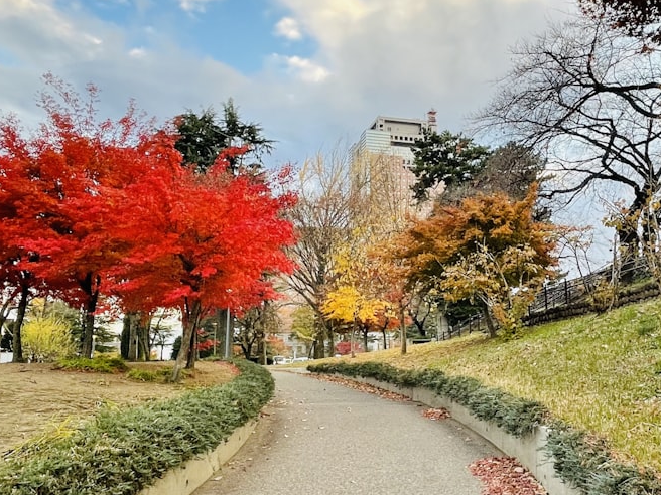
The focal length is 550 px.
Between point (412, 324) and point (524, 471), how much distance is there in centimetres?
3055

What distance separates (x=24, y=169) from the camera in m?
11.5

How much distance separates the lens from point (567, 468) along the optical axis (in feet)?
12.9

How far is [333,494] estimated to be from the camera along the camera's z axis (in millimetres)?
4900

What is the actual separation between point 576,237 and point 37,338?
18.9 m

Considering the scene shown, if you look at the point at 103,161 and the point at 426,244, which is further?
the point at 426,244

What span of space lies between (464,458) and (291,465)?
1.91 m

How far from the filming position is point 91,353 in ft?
41.2

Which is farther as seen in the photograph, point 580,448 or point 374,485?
point 374,485

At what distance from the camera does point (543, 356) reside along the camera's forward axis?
30.4 feet

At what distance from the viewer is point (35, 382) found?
857cm

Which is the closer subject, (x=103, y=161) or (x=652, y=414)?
(x=652, y=414)

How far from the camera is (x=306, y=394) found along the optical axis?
499 inches

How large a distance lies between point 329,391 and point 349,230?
10317 millimetres

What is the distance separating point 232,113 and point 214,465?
19625 mm

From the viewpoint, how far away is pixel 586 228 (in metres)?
14.4

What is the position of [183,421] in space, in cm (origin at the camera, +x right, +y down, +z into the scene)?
(-131, 158, 516)

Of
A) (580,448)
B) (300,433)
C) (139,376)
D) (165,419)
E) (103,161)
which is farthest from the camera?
(103,161)

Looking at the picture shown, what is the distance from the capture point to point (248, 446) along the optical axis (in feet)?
23.5

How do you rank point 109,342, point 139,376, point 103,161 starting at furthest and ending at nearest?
point 109,342 → point 103,161 → point 139,376

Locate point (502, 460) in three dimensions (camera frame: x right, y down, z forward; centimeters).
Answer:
(188, 233, 581)

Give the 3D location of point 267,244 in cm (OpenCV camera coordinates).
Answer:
(-105, -4, 959)

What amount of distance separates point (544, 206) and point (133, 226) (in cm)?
1458
